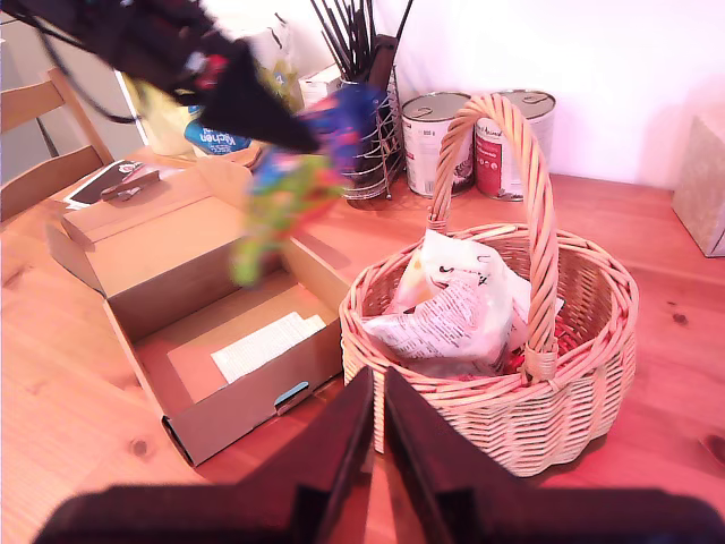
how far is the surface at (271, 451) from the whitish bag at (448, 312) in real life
20.8 cm
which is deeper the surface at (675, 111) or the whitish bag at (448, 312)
the surface at (675, 111)
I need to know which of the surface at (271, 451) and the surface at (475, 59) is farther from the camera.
the surface at (475, 59)
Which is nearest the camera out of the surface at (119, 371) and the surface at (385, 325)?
the surface at (385, 325)
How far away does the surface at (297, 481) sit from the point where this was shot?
7.8 cm
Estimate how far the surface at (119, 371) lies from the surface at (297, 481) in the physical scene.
51.9 cm
